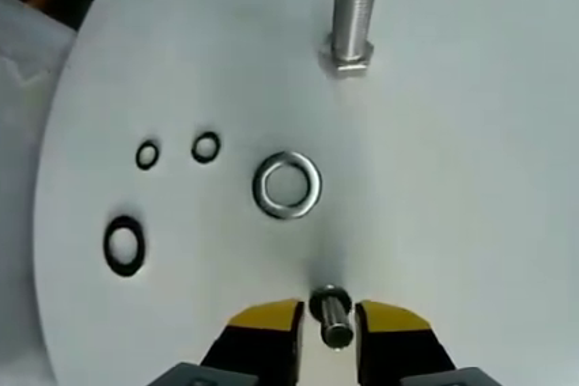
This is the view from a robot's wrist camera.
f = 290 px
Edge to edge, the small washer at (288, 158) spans 1.4 in.
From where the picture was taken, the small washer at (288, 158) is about 5.9 in away.
